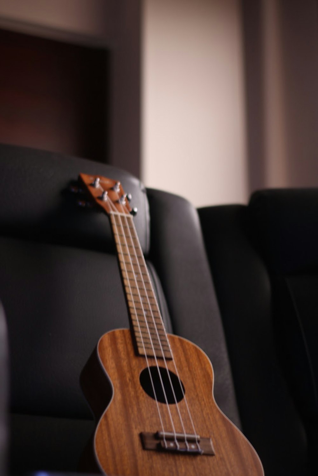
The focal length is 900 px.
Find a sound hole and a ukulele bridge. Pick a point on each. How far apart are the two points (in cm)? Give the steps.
Sound hole: pixel (159, 384), depth: about 113.7 cm
Ukulele bridge: pixel (177, 442), depth: about 104.5 cm
Difference in the image plane: about 5.6 cm
Depth difference = 113.7 - 104.5 = 9.2 cm
Distance = sqrt(difference in the image plane^2 + depth difference^2) = sqrt(5.6^2 + 9.2^2) = 10.8 cm
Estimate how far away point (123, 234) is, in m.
1.349
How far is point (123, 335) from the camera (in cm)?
117.1
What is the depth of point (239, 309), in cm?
144.2
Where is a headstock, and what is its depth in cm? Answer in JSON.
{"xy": [106, 194], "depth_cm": 137.0}
